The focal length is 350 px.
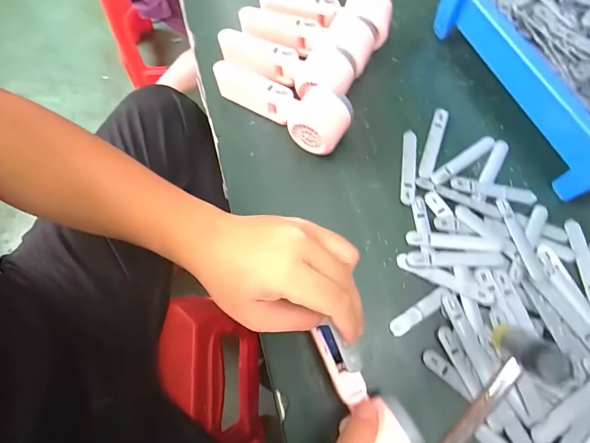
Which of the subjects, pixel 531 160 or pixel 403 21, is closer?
pixel 531 160

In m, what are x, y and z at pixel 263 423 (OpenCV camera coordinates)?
(-0.084, 0.536, 0.935)

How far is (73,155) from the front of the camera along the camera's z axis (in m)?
0.293

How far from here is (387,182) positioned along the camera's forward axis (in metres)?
0.399

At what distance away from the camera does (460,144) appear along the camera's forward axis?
0.416m

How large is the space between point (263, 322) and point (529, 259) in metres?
0.284

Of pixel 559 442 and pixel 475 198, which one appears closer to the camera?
pixel 559 442

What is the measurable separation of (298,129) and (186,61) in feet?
2.595

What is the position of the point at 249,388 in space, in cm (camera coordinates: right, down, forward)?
(-11.5, 41.9, 88.4)

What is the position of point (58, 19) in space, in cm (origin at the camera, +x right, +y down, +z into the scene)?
(-102.1, -87.3, 152.2)

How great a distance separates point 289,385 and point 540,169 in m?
0.364

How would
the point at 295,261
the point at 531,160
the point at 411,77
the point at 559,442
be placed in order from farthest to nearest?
1. the point at 411,77
2. the point at 531,160
3. the point at 559,442
4. the point at 295,261

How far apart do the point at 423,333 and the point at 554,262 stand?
158 millimetres

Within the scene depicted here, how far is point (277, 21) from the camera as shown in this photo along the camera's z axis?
16.86 inches

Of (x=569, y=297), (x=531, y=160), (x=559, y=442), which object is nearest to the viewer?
(x=559, y=442)

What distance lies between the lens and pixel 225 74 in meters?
0.409

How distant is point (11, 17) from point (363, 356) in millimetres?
2078

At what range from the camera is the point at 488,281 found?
35.2 centimetres

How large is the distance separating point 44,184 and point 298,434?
0.307 meters

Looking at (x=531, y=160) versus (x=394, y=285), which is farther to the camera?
(x=531, y=160)

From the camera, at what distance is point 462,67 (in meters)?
0.461

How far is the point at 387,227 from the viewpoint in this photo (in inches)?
15.02

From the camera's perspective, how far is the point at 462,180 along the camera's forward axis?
0.394 metres
